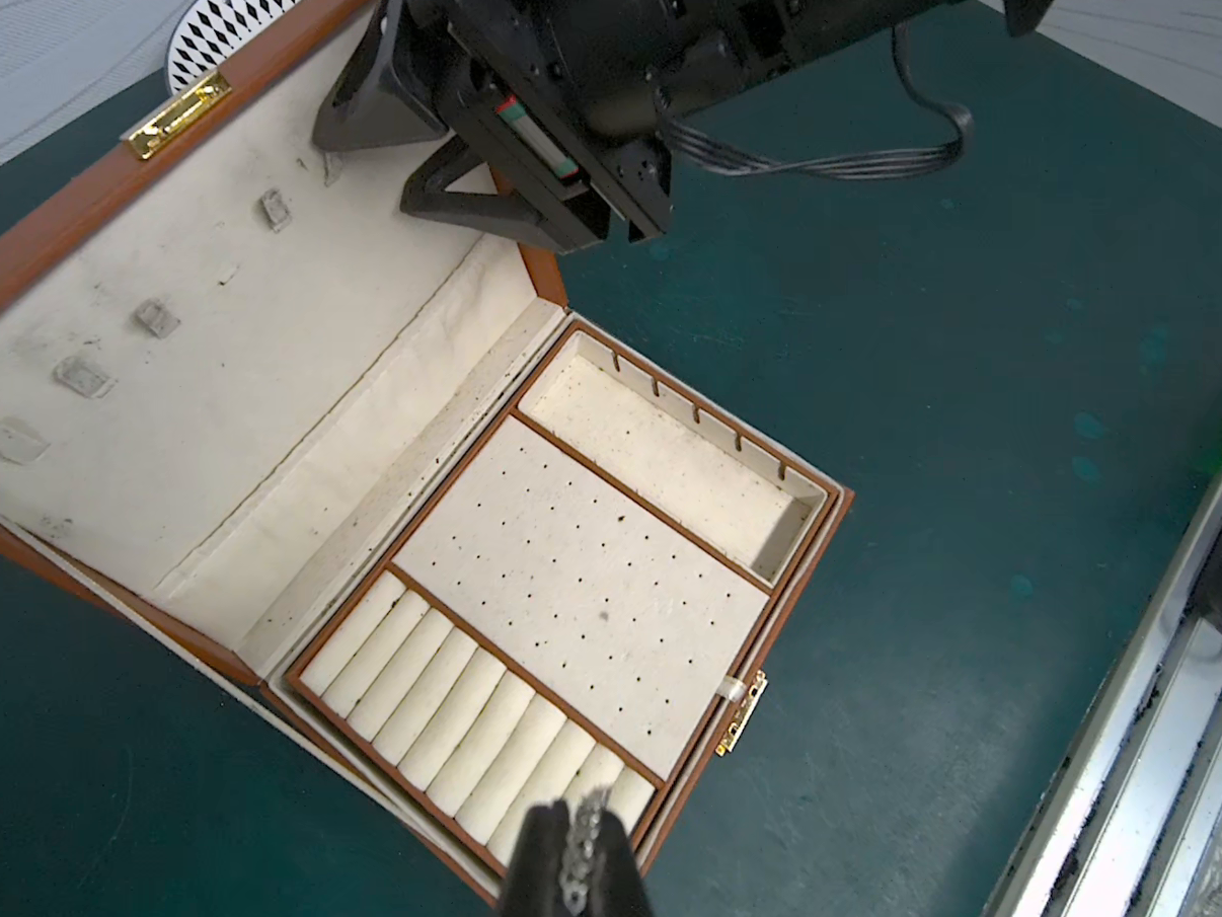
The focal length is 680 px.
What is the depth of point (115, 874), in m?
0.311
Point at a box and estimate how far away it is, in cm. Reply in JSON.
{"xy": [273, 407], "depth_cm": 25.9}
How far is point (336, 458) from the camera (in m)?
0.295
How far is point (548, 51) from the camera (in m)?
0.159
